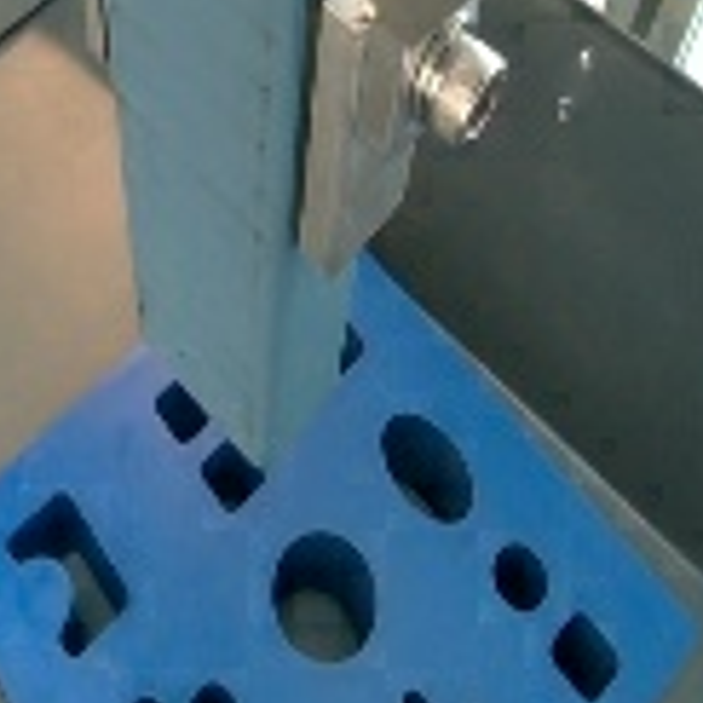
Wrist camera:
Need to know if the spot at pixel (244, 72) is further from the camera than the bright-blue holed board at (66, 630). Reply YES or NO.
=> NO
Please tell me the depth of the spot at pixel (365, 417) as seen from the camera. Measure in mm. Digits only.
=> 416
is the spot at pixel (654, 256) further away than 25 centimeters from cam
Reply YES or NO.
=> YES
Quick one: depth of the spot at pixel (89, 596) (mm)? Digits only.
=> 402
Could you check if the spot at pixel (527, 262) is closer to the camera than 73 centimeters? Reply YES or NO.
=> YES
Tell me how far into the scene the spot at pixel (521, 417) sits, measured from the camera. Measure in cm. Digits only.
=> 48.9
